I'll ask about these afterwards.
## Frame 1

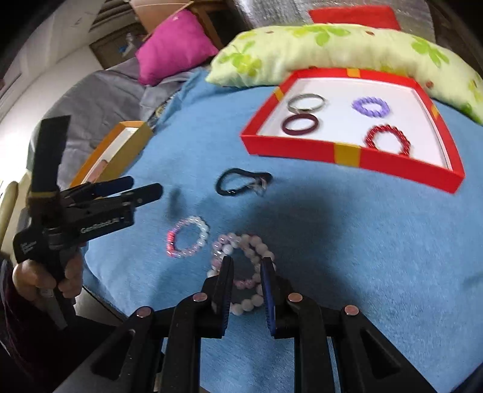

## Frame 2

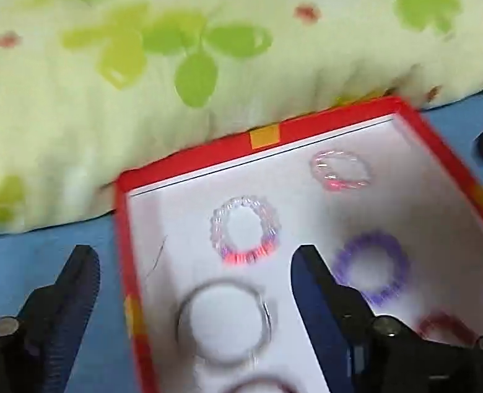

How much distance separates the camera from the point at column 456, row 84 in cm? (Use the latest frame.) Looks like 32.5 centimetres.
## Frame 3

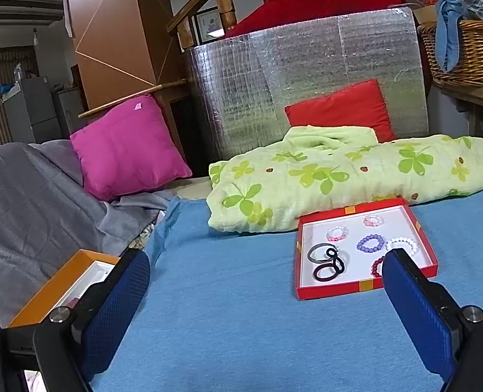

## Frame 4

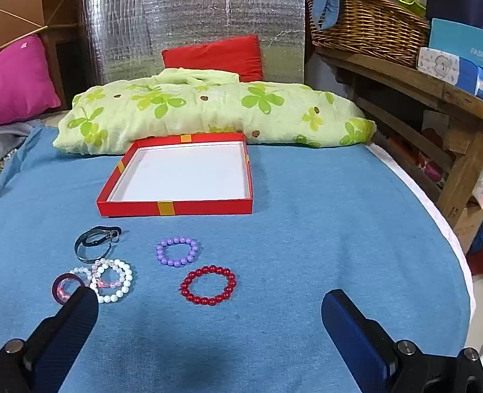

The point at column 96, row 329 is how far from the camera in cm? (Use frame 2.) Roughly 24.3 centimetres.
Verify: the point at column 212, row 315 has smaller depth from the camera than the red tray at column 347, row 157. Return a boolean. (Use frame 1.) True
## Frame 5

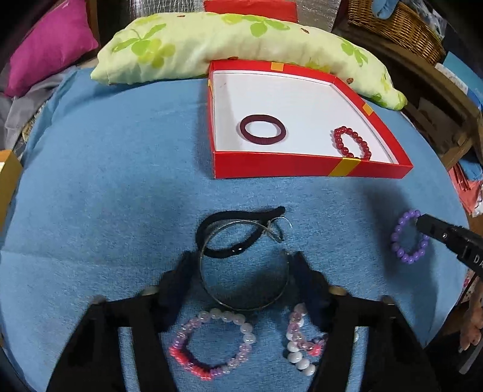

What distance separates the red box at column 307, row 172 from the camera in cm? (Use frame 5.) The red box at column 307, row 172 sits about 16.1 centimetres away.
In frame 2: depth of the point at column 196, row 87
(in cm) 24.6 centimetres from the camera.
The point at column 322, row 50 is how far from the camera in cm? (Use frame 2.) It's 26.2 centimetres away.
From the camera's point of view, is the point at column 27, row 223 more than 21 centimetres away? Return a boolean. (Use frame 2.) True
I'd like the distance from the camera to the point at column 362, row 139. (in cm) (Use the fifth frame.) Somewhere near 20.1 centimetres.
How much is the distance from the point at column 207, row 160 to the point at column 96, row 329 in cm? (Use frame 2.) Somewhere around 16.0 centimetres.
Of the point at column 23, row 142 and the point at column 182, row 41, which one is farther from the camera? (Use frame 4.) The point at column 182, row 41, it's more distant.
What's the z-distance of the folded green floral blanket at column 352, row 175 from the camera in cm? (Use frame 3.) The depth is 67.9 centimetres.
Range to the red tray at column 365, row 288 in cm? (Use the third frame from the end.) I'd say 48.8 centimetres.
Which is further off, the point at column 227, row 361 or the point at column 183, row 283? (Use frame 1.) The point at column 183, row 283 is farther.
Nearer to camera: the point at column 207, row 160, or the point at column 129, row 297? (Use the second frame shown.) That would be the point at column 129, row 297.
